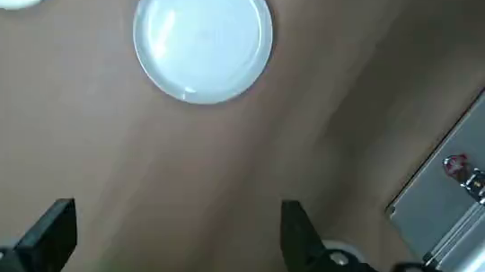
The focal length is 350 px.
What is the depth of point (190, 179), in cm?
54.1
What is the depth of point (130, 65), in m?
0.499
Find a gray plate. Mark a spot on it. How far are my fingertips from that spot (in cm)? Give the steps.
Where the fingertips would meet: at (180, 205), depth: about 15.6 cm
Gray plate: at (201, 30), depth: about 47.2 cm
Forward = object depth - fingertip depth = 47.2 - 15.6 = 31.6 cm
Right of the fingertips: about 1.2 cm
Down from the fingertips: about -13.3 cm
Straight-line distance = sqrt(forward^2 + right^2 + down^2) = sqrt(31.6^2 + 1.2^2 + (-13.3)^2) = 34.3 cm
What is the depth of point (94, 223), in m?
0.581
